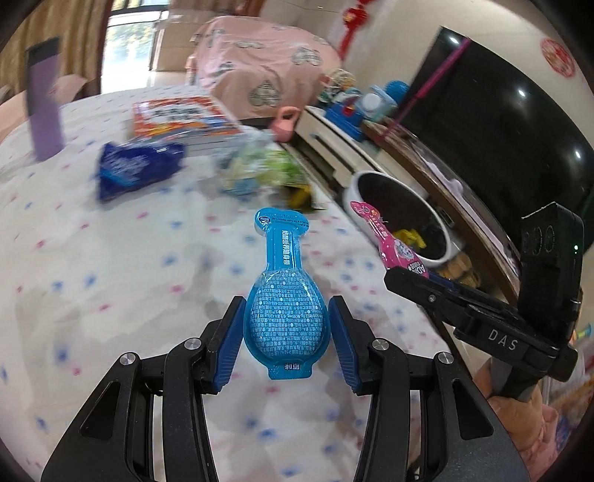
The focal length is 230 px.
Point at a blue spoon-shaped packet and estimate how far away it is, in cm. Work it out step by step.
Pixel: (284, 297)
Opposite edges: (249, 293), (320, 293)
Size in the image = 320 − 249 = 71 px
Physical size ≈ 3.6 cm
Depth = focal length × physical size ÷ size in the image = 230 × 3.6 ÷ 71 = 11.7 cm
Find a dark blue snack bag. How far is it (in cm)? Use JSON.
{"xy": [134, 171], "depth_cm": 19.1}
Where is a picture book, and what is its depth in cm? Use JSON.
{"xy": [178, 115], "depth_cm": 29.9}
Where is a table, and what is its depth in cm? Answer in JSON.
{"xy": [111, 278], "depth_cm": 15.2}
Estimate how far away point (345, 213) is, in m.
0.311
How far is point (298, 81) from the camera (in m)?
1.197
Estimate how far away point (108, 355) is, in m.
0.116
